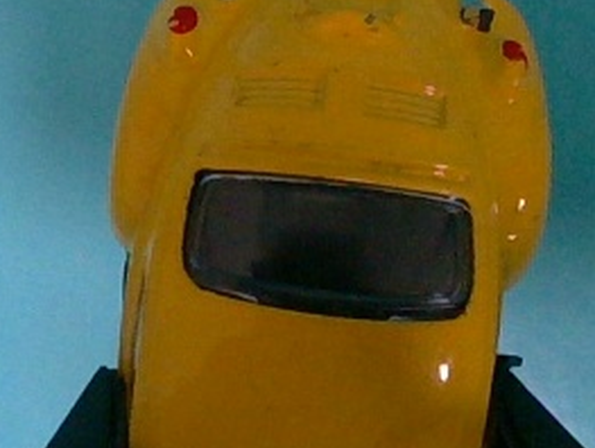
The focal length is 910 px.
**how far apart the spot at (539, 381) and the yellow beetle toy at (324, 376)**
Approx. 7.1 centimeters

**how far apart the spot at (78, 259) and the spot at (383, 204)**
Approx. 7.7 centimeters

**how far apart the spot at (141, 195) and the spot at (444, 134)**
Approx. 3.0 centimeters

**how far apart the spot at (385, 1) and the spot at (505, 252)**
Approx. 2.7 centimeters

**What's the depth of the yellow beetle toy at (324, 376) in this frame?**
Approx. 8.1 centimeters

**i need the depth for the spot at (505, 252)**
Approx. 9.0 centimeters

